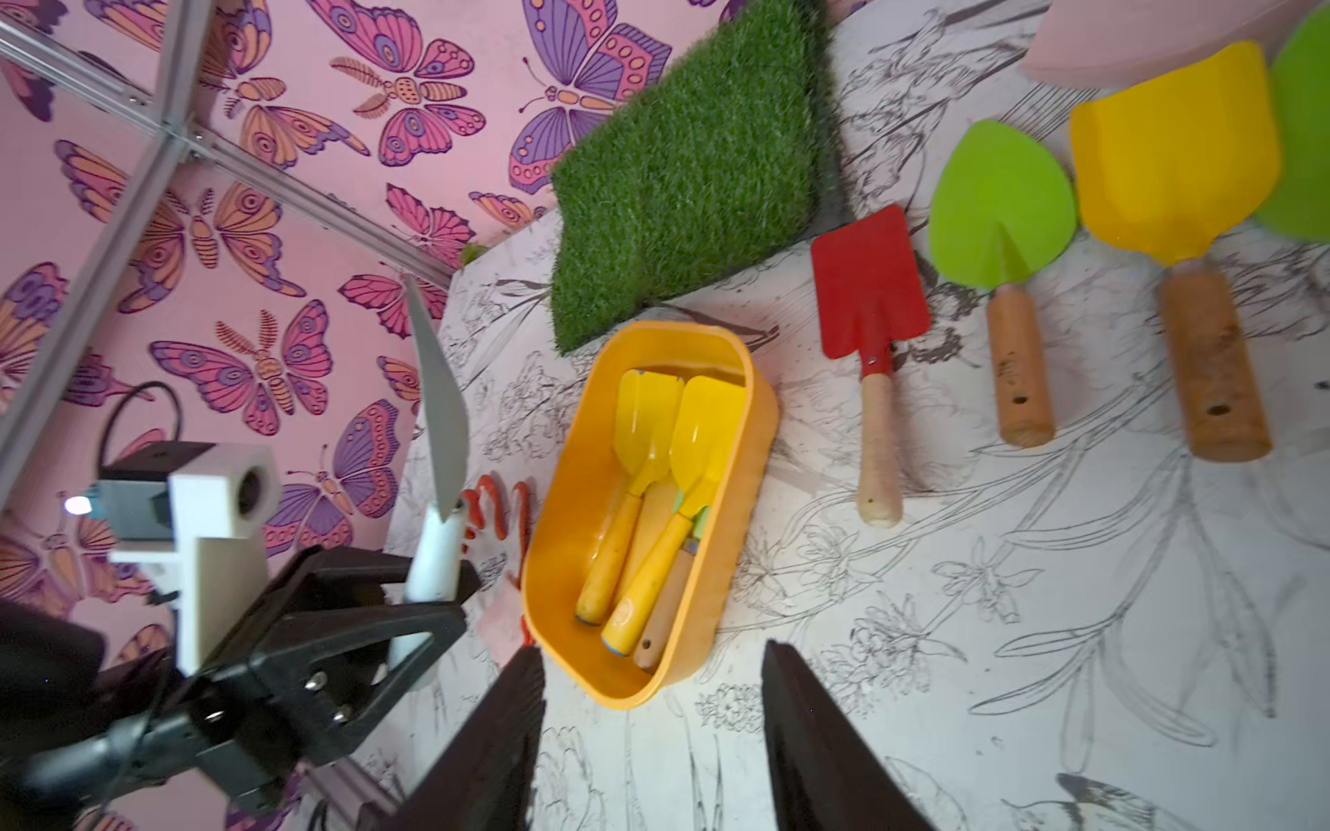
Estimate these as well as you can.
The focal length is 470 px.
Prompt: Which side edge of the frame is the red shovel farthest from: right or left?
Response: Left.

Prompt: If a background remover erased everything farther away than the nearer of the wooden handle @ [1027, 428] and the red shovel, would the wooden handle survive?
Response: Yes.

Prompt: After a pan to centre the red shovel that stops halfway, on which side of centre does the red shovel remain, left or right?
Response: Right.

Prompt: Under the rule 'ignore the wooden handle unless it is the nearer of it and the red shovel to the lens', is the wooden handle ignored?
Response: No.

